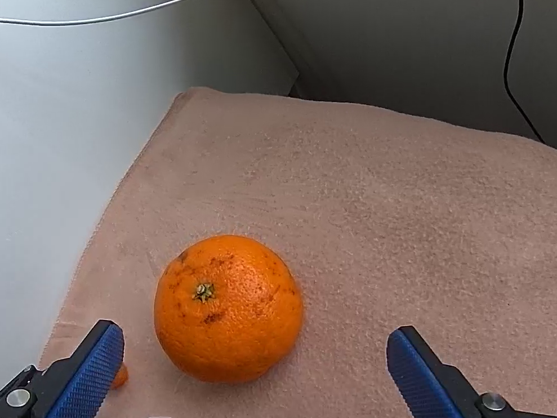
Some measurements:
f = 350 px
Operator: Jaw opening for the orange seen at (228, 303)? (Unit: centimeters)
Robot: 6.8 cm
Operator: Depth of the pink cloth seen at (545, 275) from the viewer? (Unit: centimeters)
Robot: 11.1 cm
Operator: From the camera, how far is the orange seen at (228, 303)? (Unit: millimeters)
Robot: 141 mm
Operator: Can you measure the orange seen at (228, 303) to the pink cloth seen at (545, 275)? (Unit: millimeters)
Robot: 143 mm
